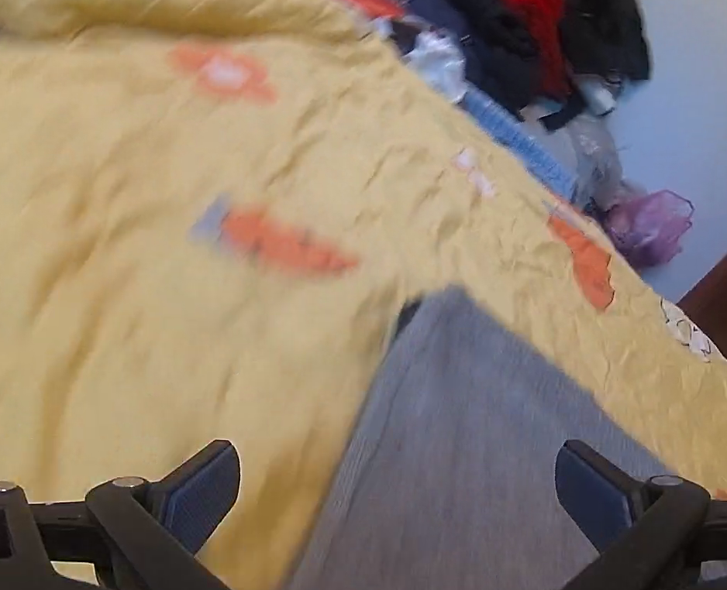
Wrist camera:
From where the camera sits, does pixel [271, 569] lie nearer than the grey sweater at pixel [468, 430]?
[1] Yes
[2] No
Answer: 1
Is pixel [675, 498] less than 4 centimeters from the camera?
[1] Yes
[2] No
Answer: 2
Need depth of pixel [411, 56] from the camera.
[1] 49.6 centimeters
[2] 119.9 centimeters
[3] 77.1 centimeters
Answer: 3
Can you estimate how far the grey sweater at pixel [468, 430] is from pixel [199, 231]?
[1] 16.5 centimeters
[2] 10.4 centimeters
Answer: 1
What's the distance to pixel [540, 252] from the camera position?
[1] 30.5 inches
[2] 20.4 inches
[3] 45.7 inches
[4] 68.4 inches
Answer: 2
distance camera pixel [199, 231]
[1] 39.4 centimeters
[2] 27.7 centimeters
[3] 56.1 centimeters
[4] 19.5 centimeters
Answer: 2
